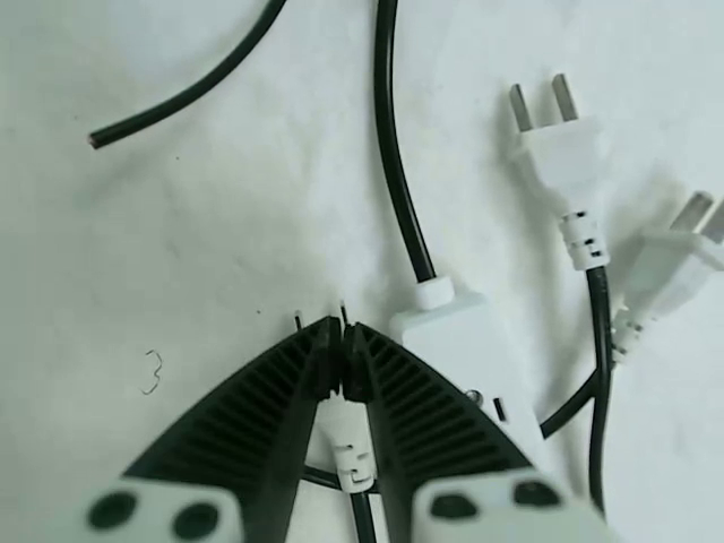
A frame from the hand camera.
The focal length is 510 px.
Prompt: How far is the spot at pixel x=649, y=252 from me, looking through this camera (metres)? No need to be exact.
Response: 0.15 m

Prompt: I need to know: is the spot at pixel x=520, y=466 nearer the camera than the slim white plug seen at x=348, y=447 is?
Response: yep

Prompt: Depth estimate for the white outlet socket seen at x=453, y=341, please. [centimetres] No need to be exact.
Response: 13 cm

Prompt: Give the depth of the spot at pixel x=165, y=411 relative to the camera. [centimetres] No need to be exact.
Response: 15 cm

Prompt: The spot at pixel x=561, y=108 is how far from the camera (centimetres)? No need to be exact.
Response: 15 cm

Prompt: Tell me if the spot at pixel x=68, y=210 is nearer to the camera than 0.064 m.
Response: nope

